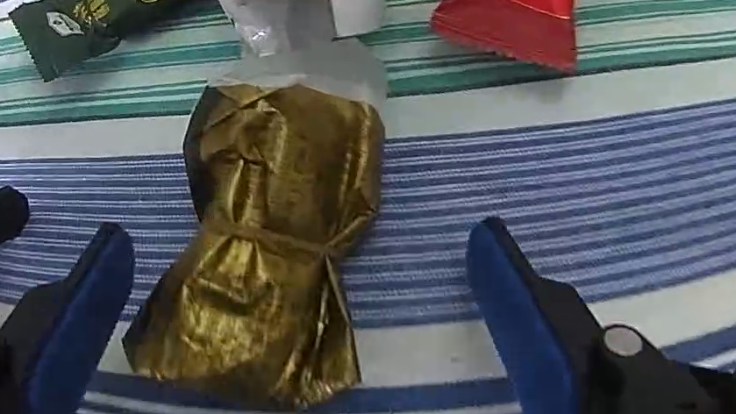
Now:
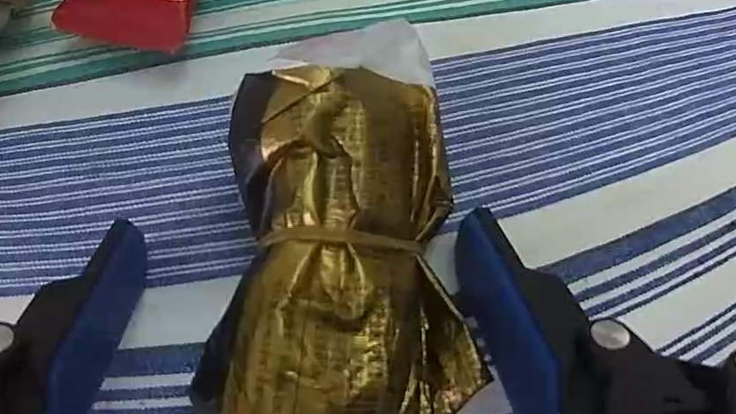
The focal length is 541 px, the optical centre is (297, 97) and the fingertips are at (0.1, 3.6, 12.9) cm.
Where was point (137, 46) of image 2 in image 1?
[528, 61]
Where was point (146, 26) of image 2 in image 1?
[537, 41]
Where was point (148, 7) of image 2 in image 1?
[536, 21]
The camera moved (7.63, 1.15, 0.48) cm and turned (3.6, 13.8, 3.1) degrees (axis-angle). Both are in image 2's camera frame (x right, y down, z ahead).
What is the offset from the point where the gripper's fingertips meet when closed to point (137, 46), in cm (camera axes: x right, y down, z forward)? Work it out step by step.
In image 1: (528, 61)
Lens distortion: too large to triangulate
Depth by eye ≈ 15.4 cm
Right of the camera ≈ -4.7 cm
Down from the camera ≈ -1.5 cm
Offset = (right, down, depth) - fingertips = (-4.7, -1.5, 15.4) - (0.1, 3.6, 12.9) = (-4.8, -5.1, 2.5) cm
Would closing now pinch that exact spot? no
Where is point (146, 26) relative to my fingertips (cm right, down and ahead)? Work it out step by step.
In image 1: (537, 41)
Lens distortion: too large to triangulate
Depth by eye ≈ 15.4 cm
Right of the camera = (x - centre x) * depth / focal length = (146 - 297) * 15.4 / 541 = -4.3 cm
Down from the camera = (y - centre y) * depth / focal length = (26 - 97) * 15.4 / 541 = -2.0 cm
Offset = (right, down, depth) - fingertips = (-4.3, -2.0, 15.4) - (0.1, 3.6, 12.9) = (-4.4, -5.6, 2.5) cm
Would closing now pinch that exact spot? no
